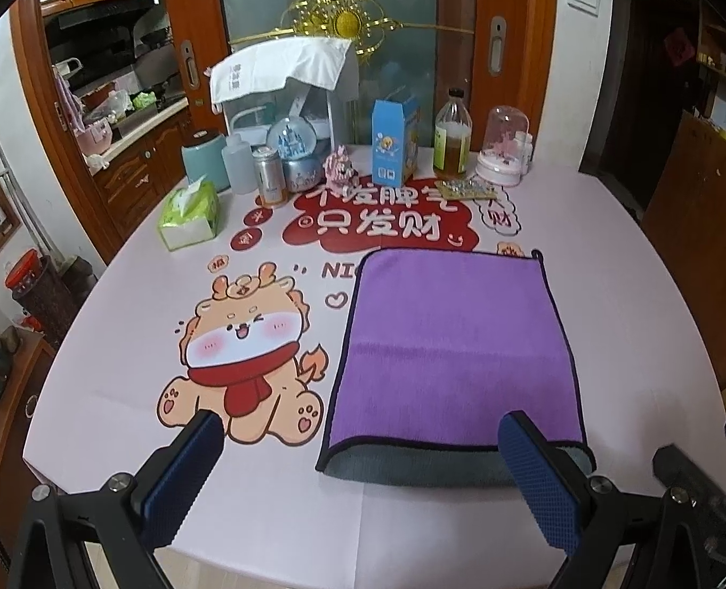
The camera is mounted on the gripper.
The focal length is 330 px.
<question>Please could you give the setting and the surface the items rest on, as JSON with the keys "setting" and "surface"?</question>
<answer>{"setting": "indoor room in a home", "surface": "table with a pale printed cover"}</answer>
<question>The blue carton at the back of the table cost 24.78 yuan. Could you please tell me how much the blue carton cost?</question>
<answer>24.78 yuan</answer>
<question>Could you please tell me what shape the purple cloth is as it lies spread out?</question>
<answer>The purple cloth is roughly rectangular.</answer>
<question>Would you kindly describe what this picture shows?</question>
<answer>A robot's grippers reach over a table with a cartoon-printed cover, where a dark-edged purple cloth lies in front of a row of bottles, boxes and ornaments.</answer>
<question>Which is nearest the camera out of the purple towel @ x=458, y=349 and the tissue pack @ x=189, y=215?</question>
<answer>The purple towel</answer>
